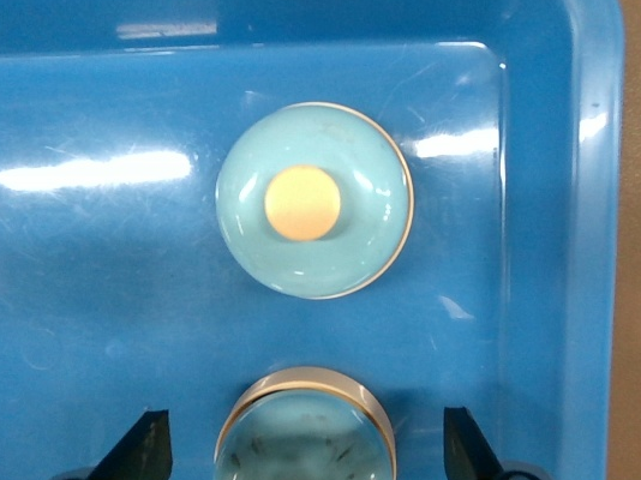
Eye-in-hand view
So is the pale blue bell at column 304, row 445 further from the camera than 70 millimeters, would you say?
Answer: Yes
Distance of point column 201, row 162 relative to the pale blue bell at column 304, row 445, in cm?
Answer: Approximately 10 centimeters
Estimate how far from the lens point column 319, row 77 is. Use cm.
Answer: Approximately 16 centimeters
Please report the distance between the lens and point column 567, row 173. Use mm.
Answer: Approximately 130 millimeters
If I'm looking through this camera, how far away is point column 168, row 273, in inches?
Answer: Approximately 7 inches
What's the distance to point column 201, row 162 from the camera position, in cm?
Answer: Approximately 17 centimeters
